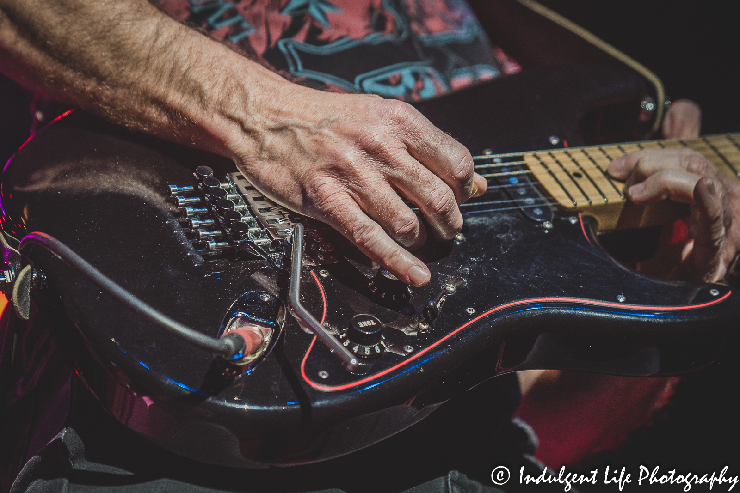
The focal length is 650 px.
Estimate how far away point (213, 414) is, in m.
0.319
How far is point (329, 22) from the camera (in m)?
0.628
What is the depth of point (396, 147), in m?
0.388
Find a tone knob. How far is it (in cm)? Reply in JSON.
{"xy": [364, 336], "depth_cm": 34.6}
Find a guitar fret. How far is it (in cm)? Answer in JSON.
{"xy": [603, 171], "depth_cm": 52.0}
